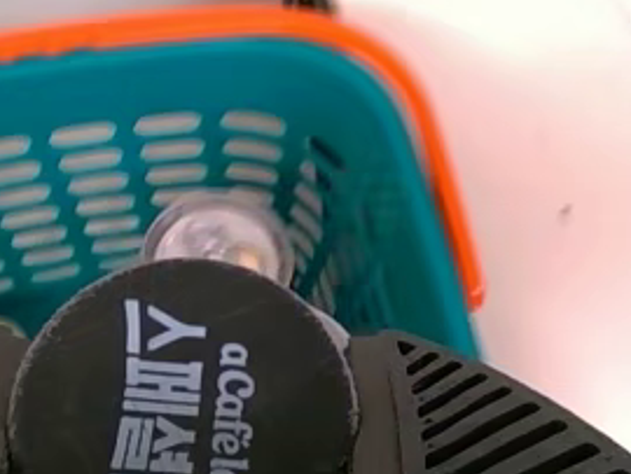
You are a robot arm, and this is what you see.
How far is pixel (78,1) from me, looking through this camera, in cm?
52.6
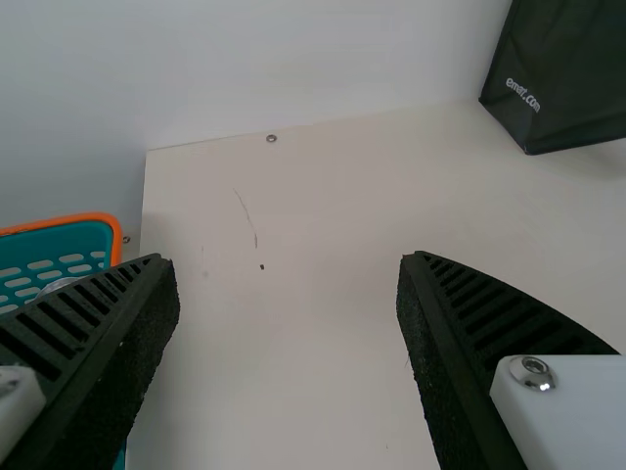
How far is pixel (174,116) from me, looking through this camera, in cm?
49.1
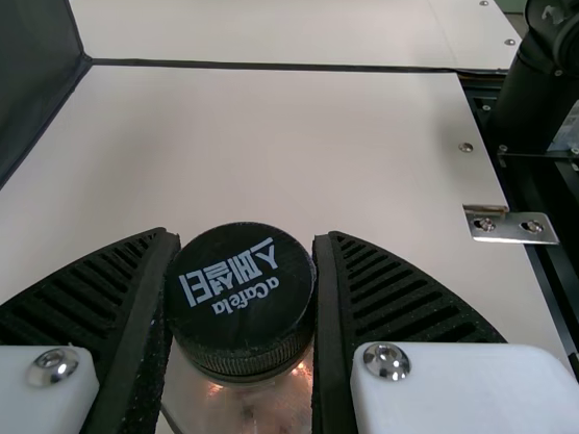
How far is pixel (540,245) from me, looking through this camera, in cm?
33.2
